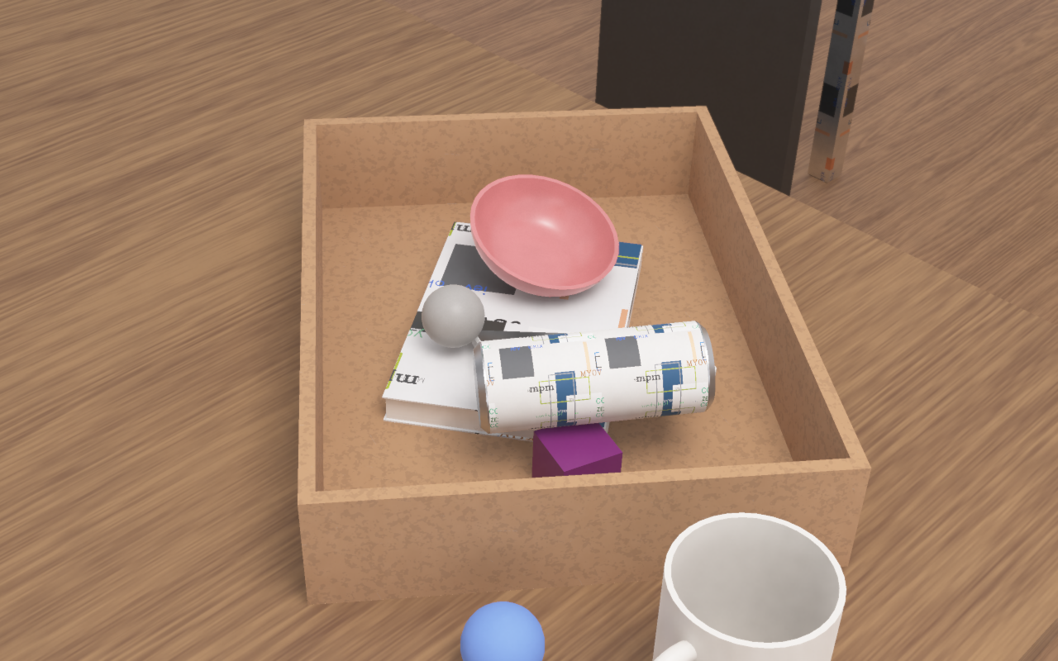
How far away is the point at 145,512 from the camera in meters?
0.801

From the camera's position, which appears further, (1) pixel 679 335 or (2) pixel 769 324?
(2) pixel 769 324

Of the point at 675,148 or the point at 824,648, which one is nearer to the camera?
the point at 824,648

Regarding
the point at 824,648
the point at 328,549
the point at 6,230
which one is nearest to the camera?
the point at 824,648

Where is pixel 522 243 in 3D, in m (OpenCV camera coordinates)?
(-0.004, -0.060, 0.965)

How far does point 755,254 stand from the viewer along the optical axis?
90.7 centimetres

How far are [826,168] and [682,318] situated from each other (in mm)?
1505

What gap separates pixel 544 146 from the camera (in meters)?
1.047

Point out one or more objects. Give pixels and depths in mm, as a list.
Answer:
- bowl [543, 235]: 975 mm
- can [593, 377]: 777 mm

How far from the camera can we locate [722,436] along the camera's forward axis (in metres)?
0.863

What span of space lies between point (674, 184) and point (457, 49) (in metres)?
0.307

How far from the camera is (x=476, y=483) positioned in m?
0.720

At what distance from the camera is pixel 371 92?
121.2 cm

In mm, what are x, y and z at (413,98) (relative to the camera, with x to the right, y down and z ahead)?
(-100, -200, 1206)

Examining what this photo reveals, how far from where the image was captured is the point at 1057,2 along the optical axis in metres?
3.035

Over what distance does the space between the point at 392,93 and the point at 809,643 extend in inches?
28.82

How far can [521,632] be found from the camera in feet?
2.257

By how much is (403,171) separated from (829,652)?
0.540 metres
